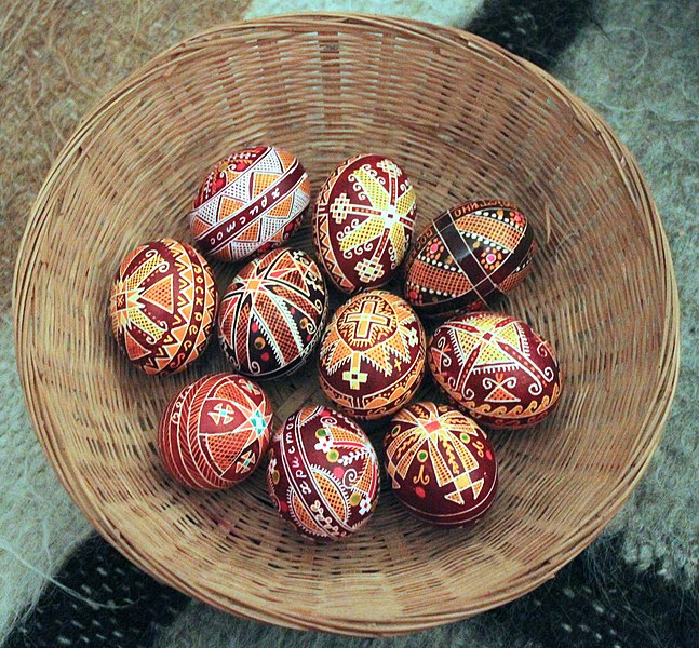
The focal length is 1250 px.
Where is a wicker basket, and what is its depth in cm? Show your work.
Location: (446, 160)
Edges: (19, 273), (673, 343)
Size in the image = √((673 − 19)² + (343 − 273)²) = 658 px
Actual size ≈ 28.0 cm
Depth = focal length × actual size ÷ size in the image = 1250 × 28.0 ÷ 658 = 53.2 cm
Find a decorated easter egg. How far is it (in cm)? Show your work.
Location: (363, 221)
Edges: (350, 292), (376, 156)
Size in the image = √((376 − 350)² + (292 − 156)²) = 138 px
Actual size ≈ 5.8 cm
Depth = focal length × actual size ÷ size in the image = 1250 × 5.8 ÷ 138 = 52.5 cm
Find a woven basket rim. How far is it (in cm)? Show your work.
Location: (445, 39)
Edges: (29, 217), (677, 358)
Size in the image = √((677 − 29)² + (358 − 217)²) = 663 px
Actual size ≈ 27.0 cm
Depth = focal length × actual size ÷ size in the image = 1250 × 27.0 ÷ 663 = 50.9 cm
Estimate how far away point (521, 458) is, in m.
0.54
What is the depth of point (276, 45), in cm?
54.6
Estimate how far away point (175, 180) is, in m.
0.56
